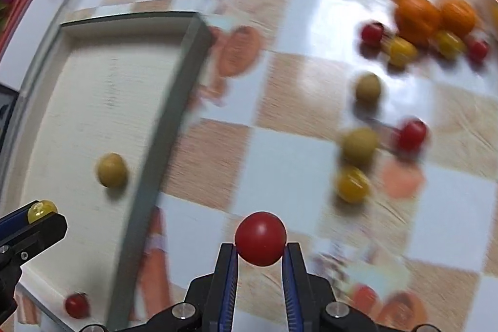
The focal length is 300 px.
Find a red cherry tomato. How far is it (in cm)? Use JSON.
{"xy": [260, 237], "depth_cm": 11.5}
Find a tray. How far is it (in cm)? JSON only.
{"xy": [89, 78], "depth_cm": 27.8}
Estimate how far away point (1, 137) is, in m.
1.113
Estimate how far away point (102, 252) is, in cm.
23.7
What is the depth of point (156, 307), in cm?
22.0
